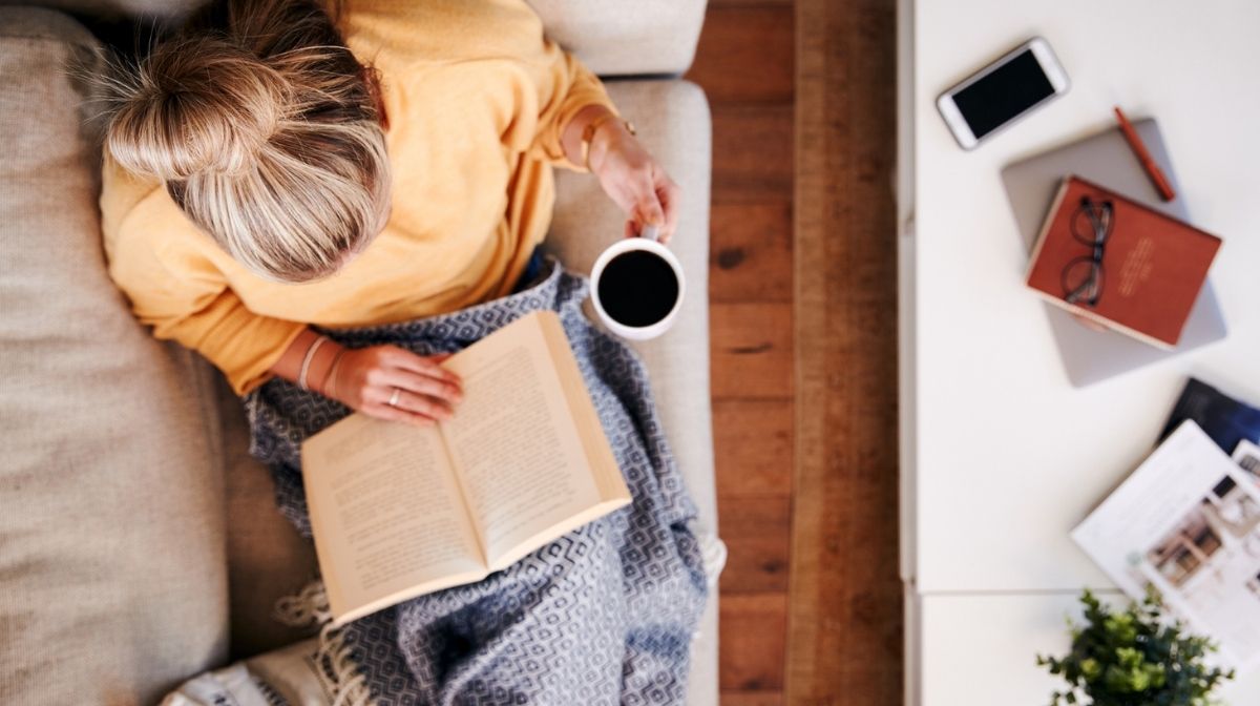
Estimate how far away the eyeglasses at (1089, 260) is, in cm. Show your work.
Opposite edges: (1090, 196), (1072, 304)
Physical size across the view ≈ 11.8 cm
Size in pixels = √((1090 - 1072)² + (304 - 196)²) = 109 px
Focal length ≈ 870 px
Distance from the camera = focal length × physical size / size in pixels = 870 × 11.8 / 109 = 94.2 cm
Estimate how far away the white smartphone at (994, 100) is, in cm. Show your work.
Opposite edges: (947, 128), (1058, 59)
Physical size across the view ≈ 14.4 cm
Size in pixels = √((1058 - 947)² + (128 - 59)²) = 131 px
Distance from the camera = focal length × physical size / size in pixels = 870 × 14.4 / 131 = 95.6 cm
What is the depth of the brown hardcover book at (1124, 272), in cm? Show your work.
Opposite edges: (1040, 229), (1198, 297)
Physical size across the view ≈ 18.7 cm
Size in pixels = √((1198 - 1040)² + (297 - 229)²) = 172 px
Distance from the camera = focal length × physical size / size in pixels = 870 × 18.7 / 172 = 94.6 cm
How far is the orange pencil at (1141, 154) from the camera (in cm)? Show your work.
Opposite edges: (1115, 106), (1172, 201)
Physical size across the view ≈ 12.2 cm
Size in pixels = √((1172 - 1115)² + (201 - 106)²) = 111 px
Distance from the camera = focal length × physical size / size in pixels = 870 × 12.2 / 111 = 95.6 cm
